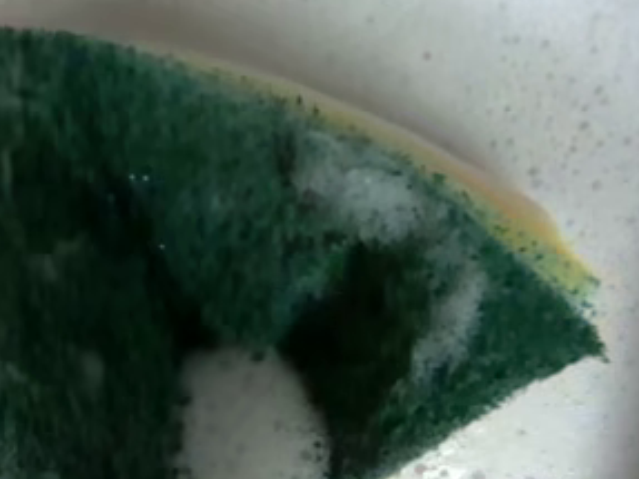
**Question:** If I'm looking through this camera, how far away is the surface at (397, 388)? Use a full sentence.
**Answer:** Seen from the camera, the surface at (397, 388) lies at a depth of 9.0 cm.

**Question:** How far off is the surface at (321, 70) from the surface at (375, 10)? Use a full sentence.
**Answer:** A straight line from the surface at (375, 10) to the surface at (321, 70) would be 1.0 cm long.

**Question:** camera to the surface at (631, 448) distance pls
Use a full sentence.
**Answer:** From where the picture was taken, the surface at (631, 448) is about 10.5 cm away.

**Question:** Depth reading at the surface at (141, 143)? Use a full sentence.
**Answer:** Along the camera's viewing axis, the surface at (141, 143) is 8.2 cm out.

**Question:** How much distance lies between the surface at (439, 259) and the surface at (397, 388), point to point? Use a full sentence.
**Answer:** As the crow flies, the surface at (439, 259) to the surface at (397, 388) is 1.6 cm.

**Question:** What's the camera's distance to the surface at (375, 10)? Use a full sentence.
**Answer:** From the viewpoint of this photo, the surface at (375, 10) is 9.7 cm away.

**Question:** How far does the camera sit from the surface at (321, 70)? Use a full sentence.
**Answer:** The photo places the surface at (321, 70) at a depth of 9.7 cm.

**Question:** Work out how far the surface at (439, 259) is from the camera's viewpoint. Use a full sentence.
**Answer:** The depth of the surface at (439, 259) is 9.0 cm.

